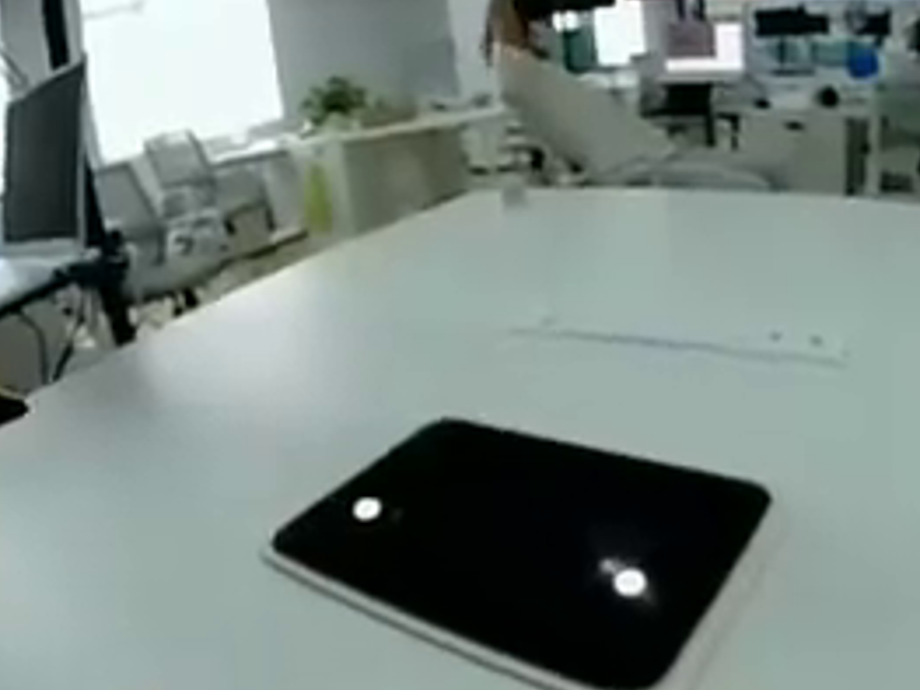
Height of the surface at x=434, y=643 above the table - 0.000 m
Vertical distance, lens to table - 0.227 m
